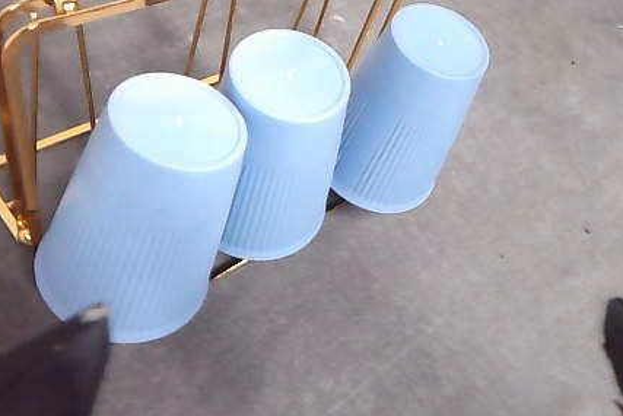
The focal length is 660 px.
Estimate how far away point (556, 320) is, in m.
0.455
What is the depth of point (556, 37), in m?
0.638
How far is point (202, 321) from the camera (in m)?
0.375
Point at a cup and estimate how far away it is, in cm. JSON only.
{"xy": [129, 245], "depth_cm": 27.0}
